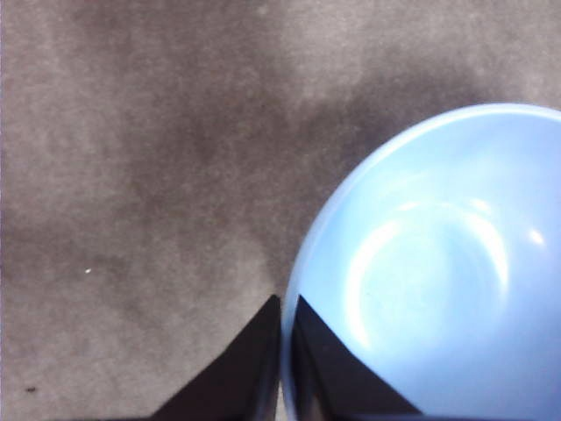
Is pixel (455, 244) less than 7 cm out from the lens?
nope

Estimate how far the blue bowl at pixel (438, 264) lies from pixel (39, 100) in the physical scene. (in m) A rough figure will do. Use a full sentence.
A straight line from pixel (39, 100) to the blue bowl at pixel (438, 264) would be 0.17 m long.

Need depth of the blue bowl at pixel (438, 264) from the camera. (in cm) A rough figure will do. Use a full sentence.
The depth of the blue bowl at pixel (438, 264) is 17 cm.

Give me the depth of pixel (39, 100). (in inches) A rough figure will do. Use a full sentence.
The depth of pixel (39, 100) is 6 in.

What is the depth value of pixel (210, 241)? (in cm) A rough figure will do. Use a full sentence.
The camera sees pixel (210, 241) at a depth of 16 cm.

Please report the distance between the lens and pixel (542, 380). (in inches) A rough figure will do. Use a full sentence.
The camera is separated from pixel (542, 380) by 6 in.

